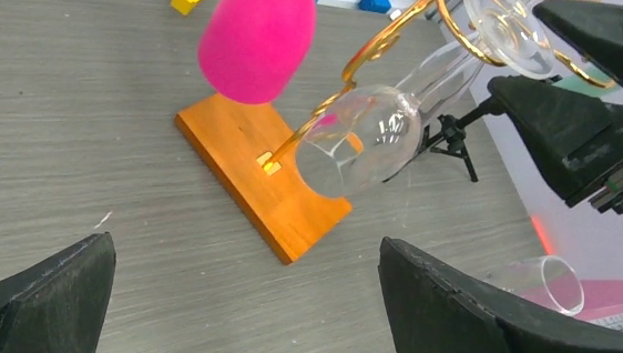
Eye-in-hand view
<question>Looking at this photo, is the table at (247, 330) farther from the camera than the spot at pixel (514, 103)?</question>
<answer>yes</answer>
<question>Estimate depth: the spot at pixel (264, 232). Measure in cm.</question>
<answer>53.2 centimetres or so.</answer>
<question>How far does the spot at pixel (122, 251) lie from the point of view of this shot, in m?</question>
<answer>The depth is 0.450 metres.</answer>
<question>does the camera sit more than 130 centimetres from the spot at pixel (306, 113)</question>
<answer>no</answer>
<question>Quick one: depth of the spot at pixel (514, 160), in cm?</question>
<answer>Maybe 86.1 centimetres.</answer>
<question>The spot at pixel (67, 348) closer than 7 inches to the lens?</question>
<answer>yes</answer>
